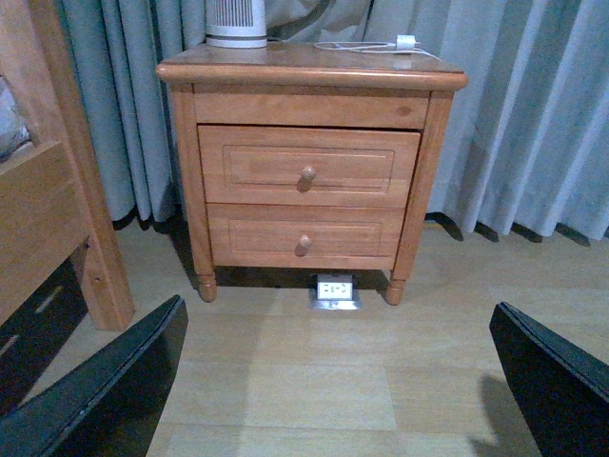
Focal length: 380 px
Prompt: I want to know how far the spot at (x=28, y=102) is from the camera.
Response: ~51 cm.

Prompt: Is the spot at (x=103, y=78) more than 200 cm from where the picture was taken?
Response: No.

Prompt: Which one is farther, camera-wise: the spot at (x=234, y=381) or the floor socket located at (x=336, y=288)?
Response: The floor socket located at (x=336, y=288).

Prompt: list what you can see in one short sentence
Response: A wooden nightstand, a white slotted cylinder, a white cable, blue curtains, part of a wooden bed frame, a metal floor socket and two dark gripper fingers.

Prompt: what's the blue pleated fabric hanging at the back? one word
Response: Curtains

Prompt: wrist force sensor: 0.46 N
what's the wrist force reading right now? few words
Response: 0.46 N

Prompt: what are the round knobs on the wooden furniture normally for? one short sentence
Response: They're for pulling the drawers open.

